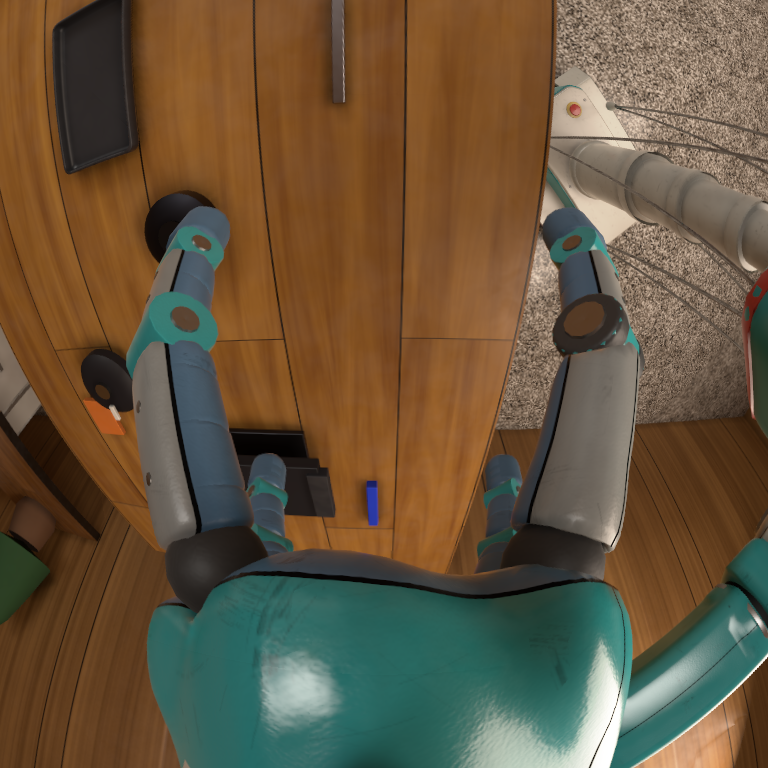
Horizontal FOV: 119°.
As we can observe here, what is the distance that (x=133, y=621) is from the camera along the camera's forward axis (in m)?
0.948

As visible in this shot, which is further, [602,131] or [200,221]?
[602,131]

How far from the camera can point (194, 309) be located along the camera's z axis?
0.063m

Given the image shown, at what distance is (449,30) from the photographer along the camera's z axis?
221 mm

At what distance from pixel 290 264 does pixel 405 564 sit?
0.382 meters

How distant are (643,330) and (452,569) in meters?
1.320

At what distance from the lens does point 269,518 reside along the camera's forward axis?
0.398 ft

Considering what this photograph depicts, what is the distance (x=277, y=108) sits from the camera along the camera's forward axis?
0.270 meters

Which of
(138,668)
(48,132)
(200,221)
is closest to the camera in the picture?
(200,221)

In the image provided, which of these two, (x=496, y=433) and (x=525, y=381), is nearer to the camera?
(x=525, y=381)

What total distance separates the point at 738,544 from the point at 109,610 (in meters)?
2.777

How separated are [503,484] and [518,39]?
377mm

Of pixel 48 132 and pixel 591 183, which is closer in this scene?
pixel 48 132

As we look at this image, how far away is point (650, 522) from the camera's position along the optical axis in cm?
127.3

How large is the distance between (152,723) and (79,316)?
127.1 centimetres

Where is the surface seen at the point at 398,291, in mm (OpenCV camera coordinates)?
(16, -101, 396)

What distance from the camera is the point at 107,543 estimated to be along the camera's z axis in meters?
1.184

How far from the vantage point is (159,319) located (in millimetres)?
55

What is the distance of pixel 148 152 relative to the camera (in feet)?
0.925

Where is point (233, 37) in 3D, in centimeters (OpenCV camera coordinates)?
(-14.1, -32.5, 21.7)

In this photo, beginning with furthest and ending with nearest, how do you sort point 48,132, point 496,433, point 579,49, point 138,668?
1. point 496,433
2. point 138,668
3. point 579,49
4. point 48,132

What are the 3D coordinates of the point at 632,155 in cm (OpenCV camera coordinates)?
(52.9, -48.7, 55.6)

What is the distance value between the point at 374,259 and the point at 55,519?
1.779 m
